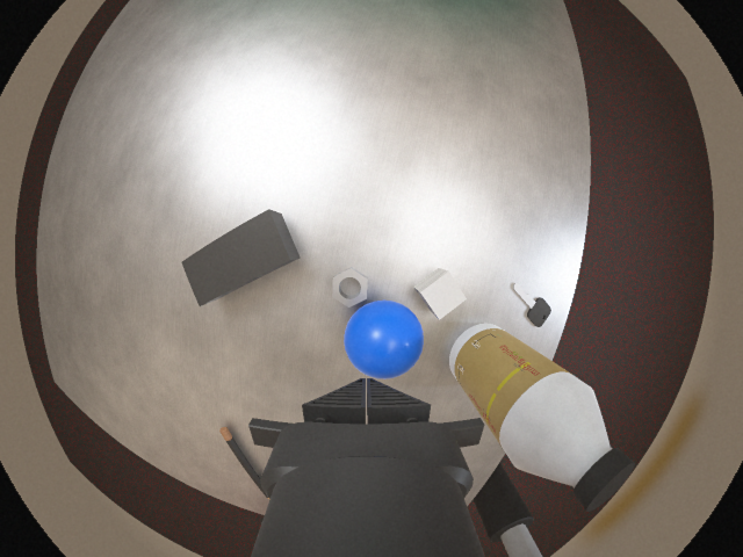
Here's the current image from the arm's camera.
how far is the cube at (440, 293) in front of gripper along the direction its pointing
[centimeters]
4.9 centimeters
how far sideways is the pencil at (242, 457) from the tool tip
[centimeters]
14.3 centimeters left
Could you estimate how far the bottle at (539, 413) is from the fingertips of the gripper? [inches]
3.7 inches
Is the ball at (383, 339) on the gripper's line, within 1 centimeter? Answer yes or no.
no
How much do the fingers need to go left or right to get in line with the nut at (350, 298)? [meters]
0.012 meters left
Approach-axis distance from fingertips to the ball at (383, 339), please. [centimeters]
2.0 centimeters
